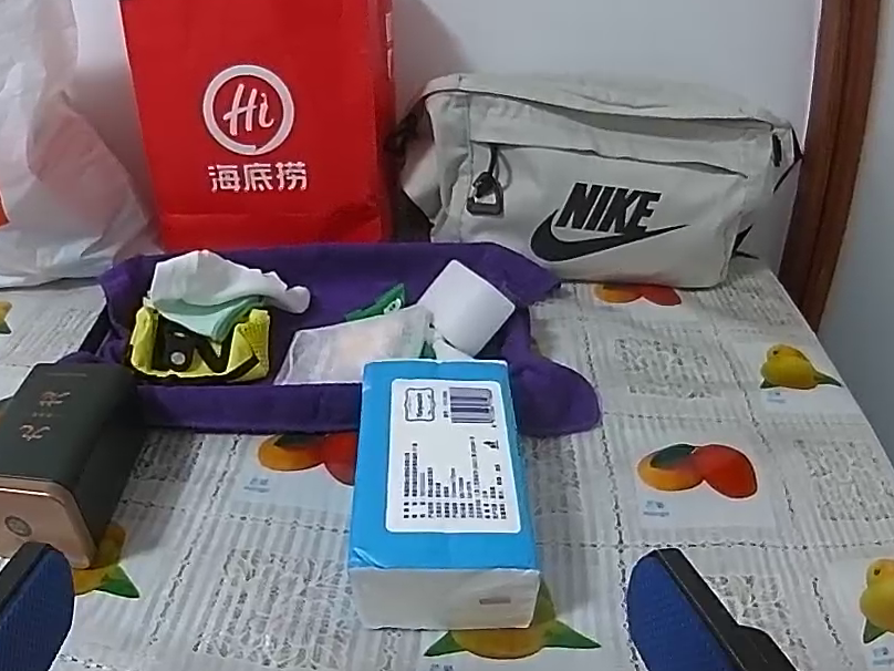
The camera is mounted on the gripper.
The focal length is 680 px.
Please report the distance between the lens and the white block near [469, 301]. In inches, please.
Close to 18.7 in.
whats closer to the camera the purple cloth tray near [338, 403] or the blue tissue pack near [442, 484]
It's the blue tissue pack.
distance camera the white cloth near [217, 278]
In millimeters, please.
It's about 507 mm away.
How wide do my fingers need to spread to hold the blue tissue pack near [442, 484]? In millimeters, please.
It measures about 87 mm.
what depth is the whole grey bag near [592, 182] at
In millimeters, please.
552 mm from the camera.
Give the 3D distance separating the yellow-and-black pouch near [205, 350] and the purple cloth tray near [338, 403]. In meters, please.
My estimate is 0.123 m.
